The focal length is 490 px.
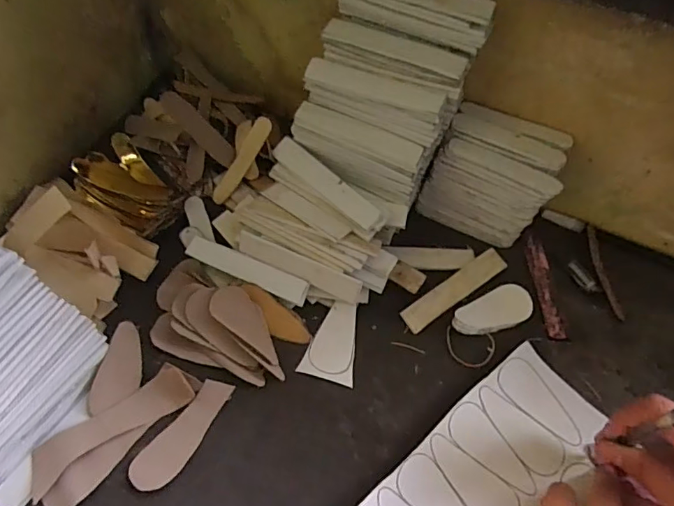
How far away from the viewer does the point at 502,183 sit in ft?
1.33

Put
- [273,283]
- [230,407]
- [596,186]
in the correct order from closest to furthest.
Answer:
[230,407], [273,283], [596,186]

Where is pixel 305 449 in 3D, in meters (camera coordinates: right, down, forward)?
(-0.023, 0.139, 0.343)

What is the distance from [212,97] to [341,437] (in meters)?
0.33

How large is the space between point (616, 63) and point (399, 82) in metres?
0.15

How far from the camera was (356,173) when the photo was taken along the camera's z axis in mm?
409

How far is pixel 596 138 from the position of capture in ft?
1.32

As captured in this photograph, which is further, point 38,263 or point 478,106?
point 478,106

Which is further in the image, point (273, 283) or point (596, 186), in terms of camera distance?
point (596, 186)

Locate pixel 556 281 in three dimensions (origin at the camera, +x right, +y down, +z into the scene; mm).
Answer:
(188, 24, 439)

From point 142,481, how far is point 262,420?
0.290ft

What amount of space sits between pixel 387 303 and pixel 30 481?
11.21 inches

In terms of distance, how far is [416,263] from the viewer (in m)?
0.43

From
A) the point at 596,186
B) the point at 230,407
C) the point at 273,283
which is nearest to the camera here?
the point at 230,407

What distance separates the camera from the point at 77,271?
0.37 m

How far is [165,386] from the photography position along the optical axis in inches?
13.44

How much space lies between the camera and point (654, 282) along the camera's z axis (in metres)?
0.45

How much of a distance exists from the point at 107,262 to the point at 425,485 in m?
0.29

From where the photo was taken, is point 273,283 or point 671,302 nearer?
point 273,283

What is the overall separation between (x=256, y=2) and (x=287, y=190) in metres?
0.17

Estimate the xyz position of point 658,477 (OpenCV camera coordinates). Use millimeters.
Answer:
(185, 130, 299)

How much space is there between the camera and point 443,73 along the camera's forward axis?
1.181ft

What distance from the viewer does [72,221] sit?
0.38 meters
